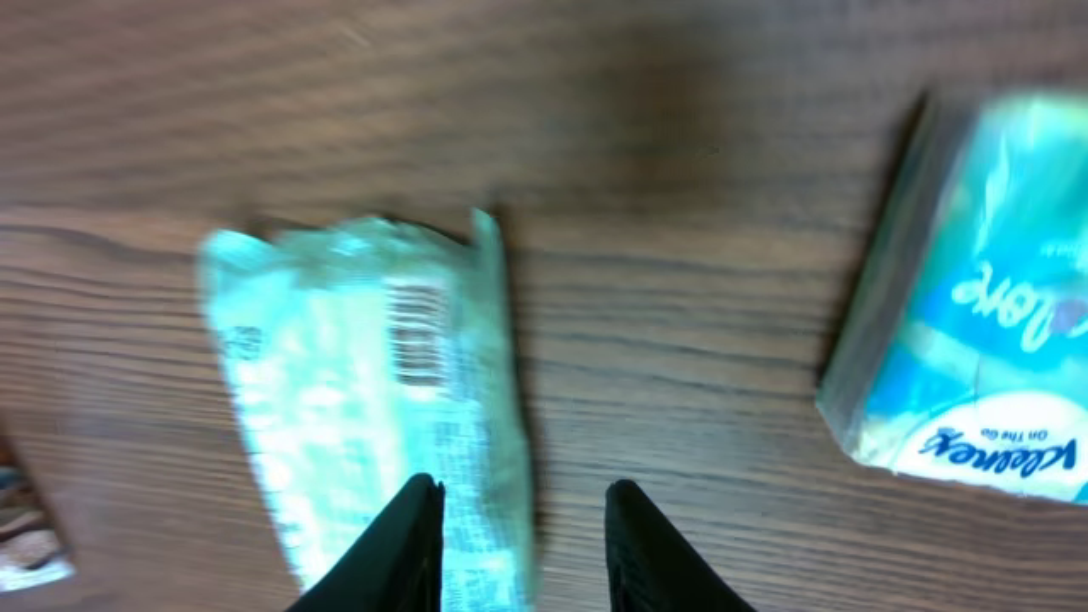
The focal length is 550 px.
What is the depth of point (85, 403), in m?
0.187
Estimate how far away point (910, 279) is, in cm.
10.3
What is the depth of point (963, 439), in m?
0.106
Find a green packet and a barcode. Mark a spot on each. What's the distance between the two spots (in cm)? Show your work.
Green packet: pixel (357, 308), depth ≈ 11.9 cm
Barcode: pixel (417, 300), depth ≈ 11.8 cm
Difference in the image plane ≈ 1.3 cm
Depth difference = 11.9 - 11.8 = 0.1 cm
Total distance = sqrt(difference in the image plane^2 + depth difference^2) = sqrt(1.3^2 + 0.1^2) = 1.3 cm
